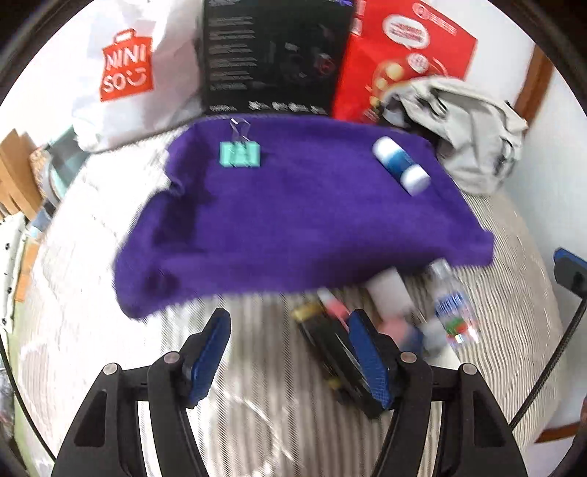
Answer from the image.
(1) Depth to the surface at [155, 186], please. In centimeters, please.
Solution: 21.9 centimeters
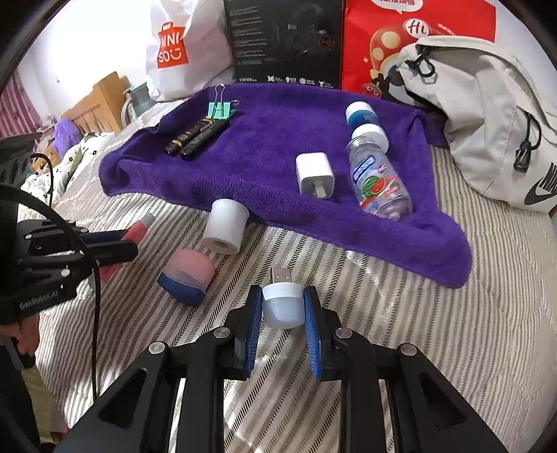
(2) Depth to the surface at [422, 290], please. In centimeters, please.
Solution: 12.8 centimeters
